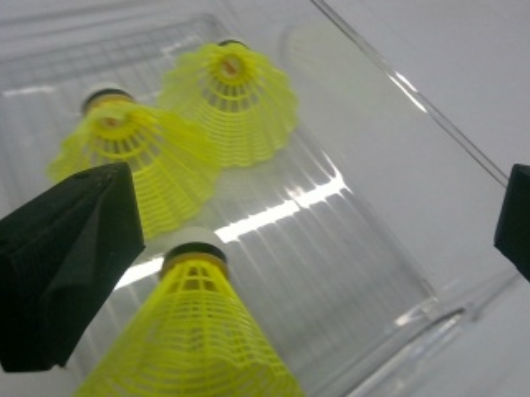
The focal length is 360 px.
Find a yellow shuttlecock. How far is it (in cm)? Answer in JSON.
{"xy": [227, 90], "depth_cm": 20.3}
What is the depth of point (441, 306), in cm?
17.7
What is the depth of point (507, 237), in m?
0.087
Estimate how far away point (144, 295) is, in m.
0.156
